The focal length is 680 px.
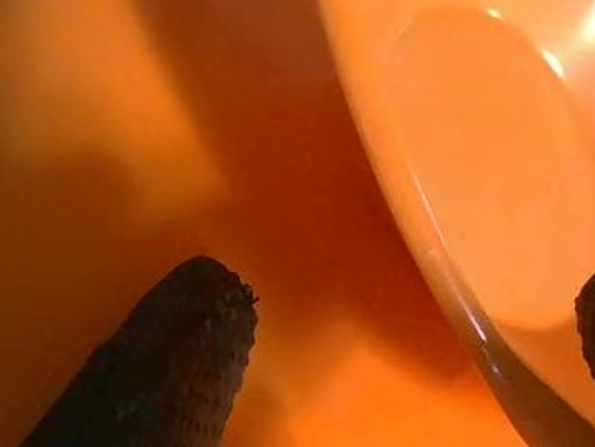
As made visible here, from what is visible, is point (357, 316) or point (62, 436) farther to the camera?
point (357, 316)

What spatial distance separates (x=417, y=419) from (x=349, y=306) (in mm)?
25

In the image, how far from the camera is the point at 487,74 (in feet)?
0.54

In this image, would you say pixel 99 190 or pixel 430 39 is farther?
pixel 430 39

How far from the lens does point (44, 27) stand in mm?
107

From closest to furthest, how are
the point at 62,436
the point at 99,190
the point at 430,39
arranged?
the point at 62,436
the point at 99,190
the point at 430,39

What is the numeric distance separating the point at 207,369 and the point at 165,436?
0.01 meters

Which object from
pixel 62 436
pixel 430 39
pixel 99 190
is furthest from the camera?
pixel 430 39

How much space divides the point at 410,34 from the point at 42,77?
3.21 inches

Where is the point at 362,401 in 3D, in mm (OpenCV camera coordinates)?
(12, 32, 118)

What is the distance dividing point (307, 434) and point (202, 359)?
35 mm

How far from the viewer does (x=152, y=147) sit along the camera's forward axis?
0.11m

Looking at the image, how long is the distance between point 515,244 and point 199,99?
8.1 centimetres

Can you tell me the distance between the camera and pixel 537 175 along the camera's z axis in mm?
166

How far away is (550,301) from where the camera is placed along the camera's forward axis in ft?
0.50

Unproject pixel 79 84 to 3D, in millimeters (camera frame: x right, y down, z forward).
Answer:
(-33, -21, 107)

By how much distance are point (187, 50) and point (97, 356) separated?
65 millimetres

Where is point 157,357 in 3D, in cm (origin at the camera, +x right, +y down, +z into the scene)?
(-1.5, 1.5, 7.3)

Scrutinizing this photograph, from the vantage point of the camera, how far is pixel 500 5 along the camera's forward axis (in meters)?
0.17

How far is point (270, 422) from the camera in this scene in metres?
0.11

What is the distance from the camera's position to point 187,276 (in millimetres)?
89

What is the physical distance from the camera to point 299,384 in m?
0.11
